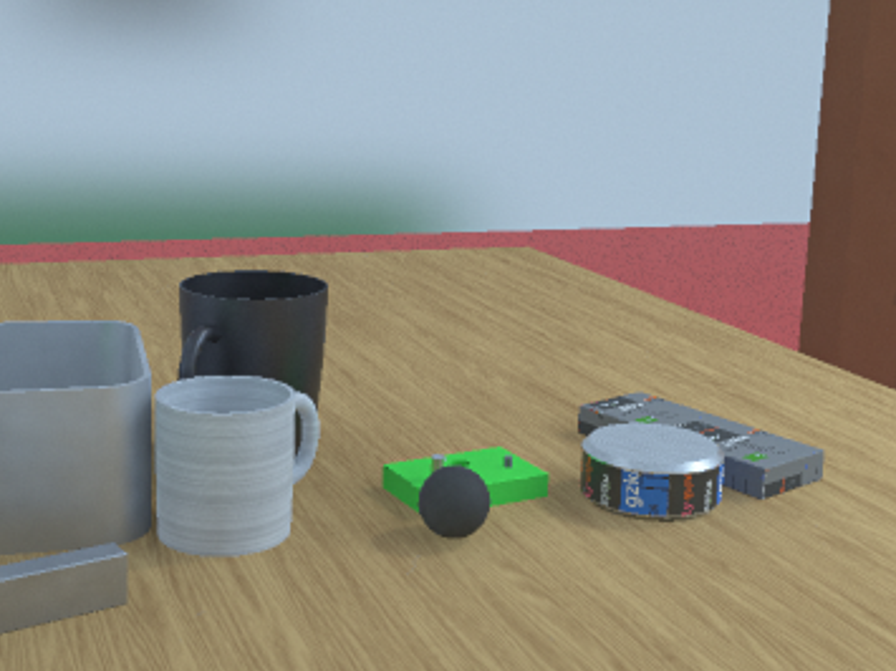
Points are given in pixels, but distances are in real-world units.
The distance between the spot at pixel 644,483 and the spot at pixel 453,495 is 0.120 metres.
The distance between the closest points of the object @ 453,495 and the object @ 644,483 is 0.077 metres.
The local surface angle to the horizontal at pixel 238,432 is 90°.
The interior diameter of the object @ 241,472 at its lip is 0.069 metres.
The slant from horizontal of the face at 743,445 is 1°.
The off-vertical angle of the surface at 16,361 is 0°.
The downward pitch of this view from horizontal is 14°.
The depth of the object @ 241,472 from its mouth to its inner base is 0.075 metres.
